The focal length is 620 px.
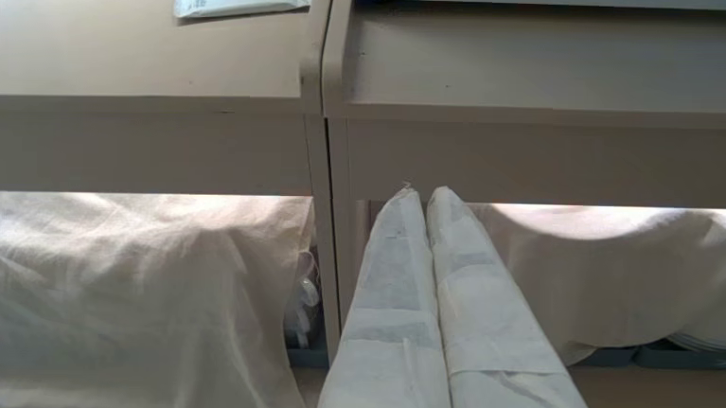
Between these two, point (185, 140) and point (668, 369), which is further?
point (668, 369)

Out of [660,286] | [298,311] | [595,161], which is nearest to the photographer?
[595,161]

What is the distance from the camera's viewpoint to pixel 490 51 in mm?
501

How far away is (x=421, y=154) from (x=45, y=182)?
0.313 m

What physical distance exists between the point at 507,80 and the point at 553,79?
0.035m

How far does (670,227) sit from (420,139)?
0.398 metres

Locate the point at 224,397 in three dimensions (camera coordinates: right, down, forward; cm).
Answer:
(-18.0, 25.1, 79.2)

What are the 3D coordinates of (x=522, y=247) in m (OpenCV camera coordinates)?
(0.185, 0.051, 0.719)

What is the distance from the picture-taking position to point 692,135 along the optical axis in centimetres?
45.6

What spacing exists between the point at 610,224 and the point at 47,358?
73.9cm

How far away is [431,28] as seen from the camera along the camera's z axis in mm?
529

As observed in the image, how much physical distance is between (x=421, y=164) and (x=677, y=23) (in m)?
0.257

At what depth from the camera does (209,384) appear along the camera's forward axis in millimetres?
791

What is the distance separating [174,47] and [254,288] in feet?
1.127

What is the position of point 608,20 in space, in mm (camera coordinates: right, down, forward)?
(210, -157, 536)

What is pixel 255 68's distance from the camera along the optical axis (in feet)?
1.592

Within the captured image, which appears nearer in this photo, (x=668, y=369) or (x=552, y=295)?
(x=552, y=295)

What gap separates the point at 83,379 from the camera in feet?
2.676

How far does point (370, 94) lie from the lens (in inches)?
18.20

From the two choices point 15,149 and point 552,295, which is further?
point 552,295

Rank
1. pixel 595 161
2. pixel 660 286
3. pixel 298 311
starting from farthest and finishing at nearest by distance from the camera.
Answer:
pixel 298 311 → pixel 660 286 → pixel 595 161

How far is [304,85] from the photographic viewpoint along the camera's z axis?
0.448 meters

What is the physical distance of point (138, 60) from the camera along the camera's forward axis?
497 millimetres
